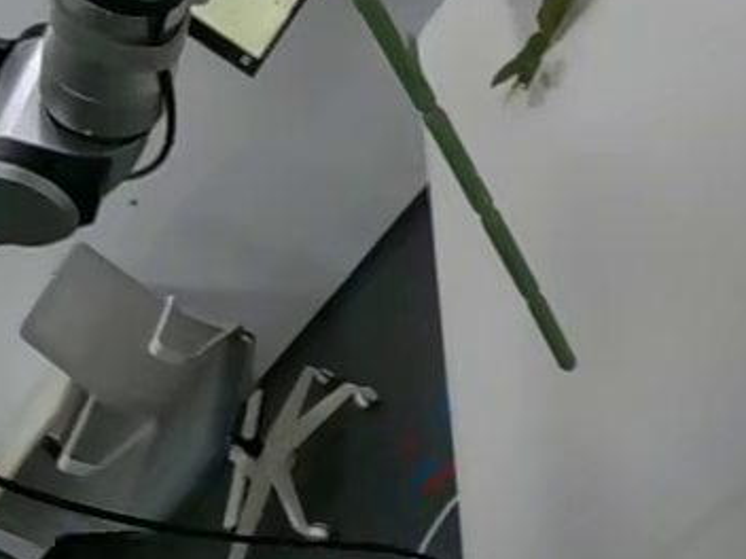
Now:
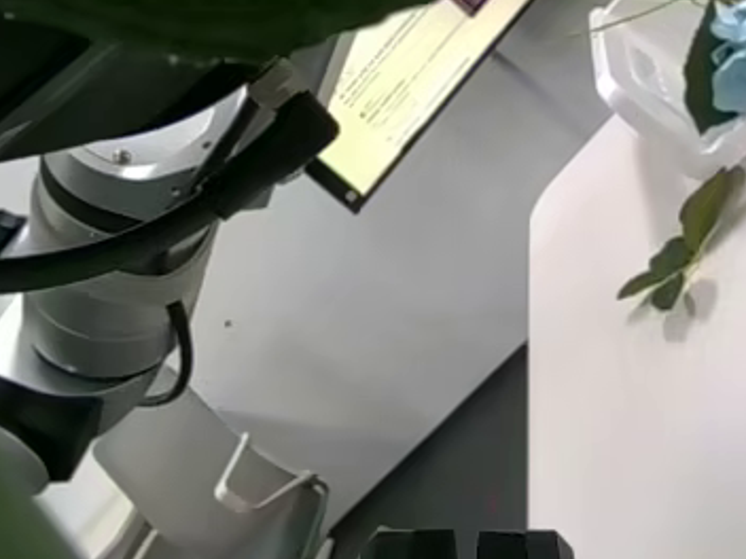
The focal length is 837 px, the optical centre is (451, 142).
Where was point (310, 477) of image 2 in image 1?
[236, 329]
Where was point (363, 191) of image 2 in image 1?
[256, 55]
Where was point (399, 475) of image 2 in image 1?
[317, 323]
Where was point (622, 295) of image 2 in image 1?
[495, 82]
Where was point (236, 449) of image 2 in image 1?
[163, 310]
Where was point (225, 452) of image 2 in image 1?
[154, 313]
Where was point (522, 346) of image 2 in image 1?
[420, 192]
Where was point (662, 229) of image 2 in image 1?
[524, 30]
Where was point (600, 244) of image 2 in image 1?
[477, 53]
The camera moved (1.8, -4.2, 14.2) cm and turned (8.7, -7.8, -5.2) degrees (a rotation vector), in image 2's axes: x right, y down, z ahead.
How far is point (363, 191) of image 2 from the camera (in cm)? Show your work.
In image 1: (256, 55)
Lens distortion: small
Without the rotation = (256, 55) rotated by (-8.7, 7.8, 5.2) degrees = (377, 171)
Shift in y = 171 - 191 = -20 px
Pixels from centre = 171 - 142 = 29 px
Depth = (focal length * move down - pixels from centre * move ahead) / shift = (837 * (-4.2) - 29 * 14.2) / (-20) = (-3515.4 - 411.8) / (-20) = -3927.2 / (-20) = 196.4 cm
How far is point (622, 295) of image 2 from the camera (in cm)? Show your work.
In image 1: (495, 82)
Lens distortion: small
Without the rotation = (495, 82) rotated by (-8.7, 7.8, 5.2) degrees = (611, 219)
Shift in y = 219 - 295 = -76 px
Pixels from centre = 219 - 142 = 77 px
Depth = (focal length * move down - pixels from centre * move ahead) / shift = (837 * (-4.2) - 77 * 14.2) / (-76) = (-3515.4 - 1093.4) / (-76) = -4608.8 / (-76) = 60.6 cm
